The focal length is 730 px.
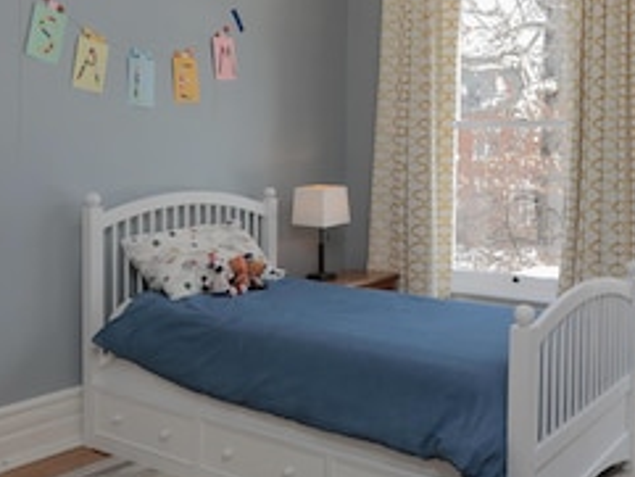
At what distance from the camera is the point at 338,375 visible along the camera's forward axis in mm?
2393

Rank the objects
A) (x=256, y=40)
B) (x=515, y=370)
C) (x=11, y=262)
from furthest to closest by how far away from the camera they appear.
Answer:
(x=256, y=40), (x=11, y=262), (x=515, y=370)

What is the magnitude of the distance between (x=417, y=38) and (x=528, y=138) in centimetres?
85

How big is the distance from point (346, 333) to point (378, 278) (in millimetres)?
1518

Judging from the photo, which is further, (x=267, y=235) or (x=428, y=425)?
(x=267, y=235)

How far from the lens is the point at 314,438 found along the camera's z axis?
249 cm

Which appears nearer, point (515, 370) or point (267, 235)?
point (515, 370)

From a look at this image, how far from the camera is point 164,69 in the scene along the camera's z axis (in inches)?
138

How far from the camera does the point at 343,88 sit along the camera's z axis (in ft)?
14.8

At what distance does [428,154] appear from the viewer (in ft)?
13.3

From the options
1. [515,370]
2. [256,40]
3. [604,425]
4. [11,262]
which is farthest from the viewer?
[256,40]

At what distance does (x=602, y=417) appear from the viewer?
2561mm

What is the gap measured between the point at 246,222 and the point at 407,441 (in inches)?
79.1

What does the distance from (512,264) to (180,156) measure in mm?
1873

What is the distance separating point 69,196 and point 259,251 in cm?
85

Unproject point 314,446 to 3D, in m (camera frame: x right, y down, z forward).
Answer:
(0.01, 0.67, 2.49)

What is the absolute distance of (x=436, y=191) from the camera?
4065 mm

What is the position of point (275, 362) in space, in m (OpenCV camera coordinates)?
(-0.12, 0.41, 2.58)

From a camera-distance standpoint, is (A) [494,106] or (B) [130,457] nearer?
(B) [130,457]

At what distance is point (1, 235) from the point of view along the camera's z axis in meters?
3.07

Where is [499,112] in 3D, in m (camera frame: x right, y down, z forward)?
(1.04, -0.72, 3.99)

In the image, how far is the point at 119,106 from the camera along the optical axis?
335 centimetres

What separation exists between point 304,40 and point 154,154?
120 centimetres
